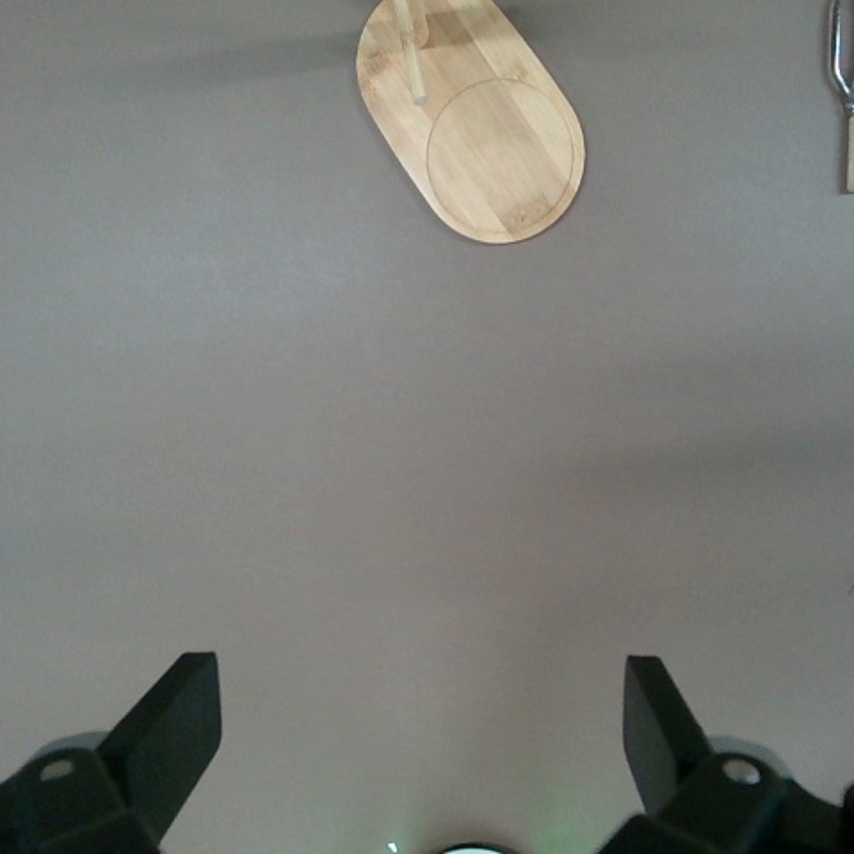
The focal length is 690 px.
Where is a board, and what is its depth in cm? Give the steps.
Position in the image: (491, 143)
Endpoints: (399, 160), (540, 63)
Span in the image = sqrt((540 - 399)^2 + (160 - 63)^2) = 171 px
Physical span ≈ 13.5 cm
Distance = focal length * physical span / span in the image = 690 * 13.5 / 171 = 54.5 cm
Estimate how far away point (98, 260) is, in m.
0.593
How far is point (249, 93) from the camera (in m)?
0.563
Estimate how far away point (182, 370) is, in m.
0.610
